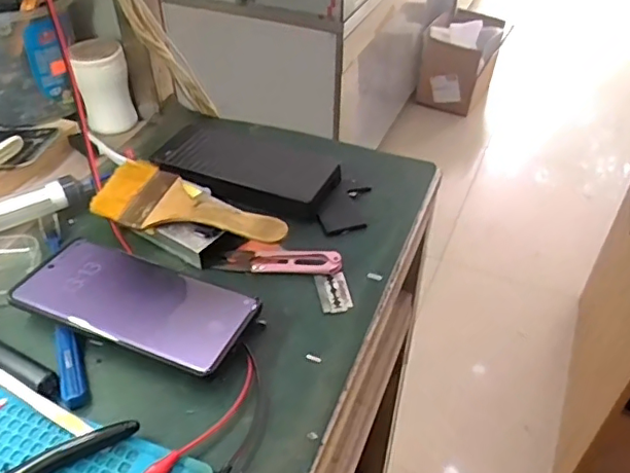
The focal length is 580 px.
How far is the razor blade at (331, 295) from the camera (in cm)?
44.2
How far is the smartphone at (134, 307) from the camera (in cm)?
41.1
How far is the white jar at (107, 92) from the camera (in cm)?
60.3
